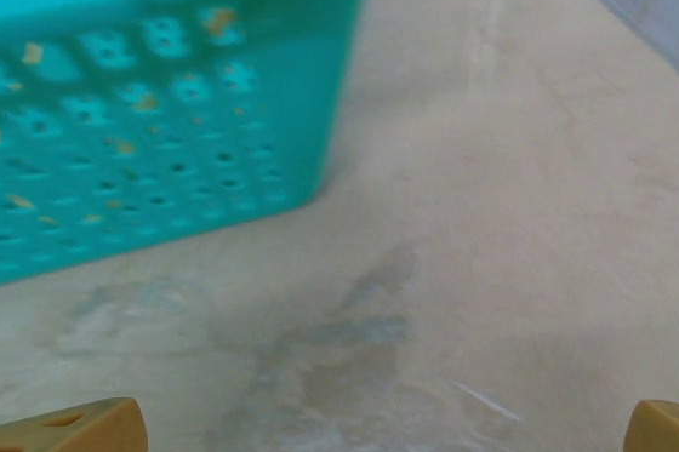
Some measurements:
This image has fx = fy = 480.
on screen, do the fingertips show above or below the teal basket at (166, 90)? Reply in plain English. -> In the photo, the fingertips are below the teal basket at (166, 90).
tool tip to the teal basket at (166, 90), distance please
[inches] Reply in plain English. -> Roughly 3.3 inches.
